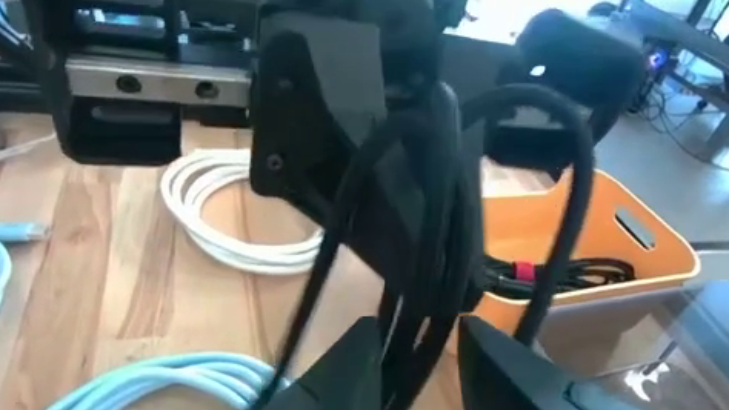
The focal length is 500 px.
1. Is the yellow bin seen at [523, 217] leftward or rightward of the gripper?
right
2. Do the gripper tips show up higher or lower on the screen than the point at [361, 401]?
higher
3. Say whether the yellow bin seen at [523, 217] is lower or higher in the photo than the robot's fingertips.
higher
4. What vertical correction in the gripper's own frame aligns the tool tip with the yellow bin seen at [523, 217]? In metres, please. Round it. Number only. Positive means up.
-0.07
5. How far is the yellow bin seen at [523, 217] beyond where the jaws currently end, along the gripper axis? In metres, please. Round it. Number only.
0.34
